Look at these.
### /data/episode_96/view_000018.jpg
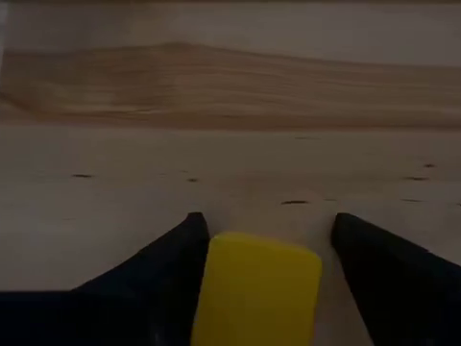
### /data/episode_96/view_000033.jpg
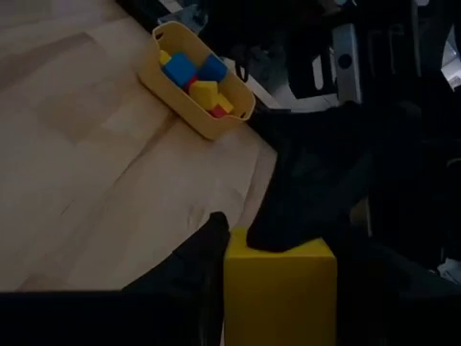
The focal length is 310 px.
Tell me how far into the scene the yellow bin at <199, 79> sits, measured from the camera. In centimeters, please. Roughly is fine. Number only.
42
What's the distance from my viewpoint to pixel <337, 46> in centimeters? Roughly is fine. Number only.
14
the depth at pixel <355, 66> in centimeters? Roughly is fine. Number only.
13
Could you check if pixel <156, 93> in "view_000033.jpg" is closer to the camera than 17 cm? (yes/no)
No
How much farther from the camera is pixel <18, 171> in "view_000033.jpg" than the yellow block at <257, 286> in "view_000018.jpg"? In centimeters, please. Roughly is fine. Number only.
15
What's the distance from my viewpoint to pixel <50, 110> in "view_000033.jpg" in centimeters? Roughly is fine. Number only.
28
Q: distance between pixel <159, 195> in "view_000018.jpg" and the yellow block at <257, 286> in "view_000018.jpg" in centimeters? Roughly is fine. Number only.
5
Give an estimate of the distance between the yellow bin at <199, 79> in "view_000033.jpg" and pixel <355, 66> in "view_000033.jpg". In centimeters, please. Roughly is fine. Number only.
32
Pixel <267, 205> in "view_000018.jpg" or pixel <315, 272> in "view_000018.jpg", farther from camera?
pixel <267, 205> in "view_000018.jpg"
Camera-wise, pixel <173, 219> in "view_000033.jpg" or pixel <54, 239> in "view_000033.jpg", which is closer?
pixel <54, 239> in "view_000033.jpg"
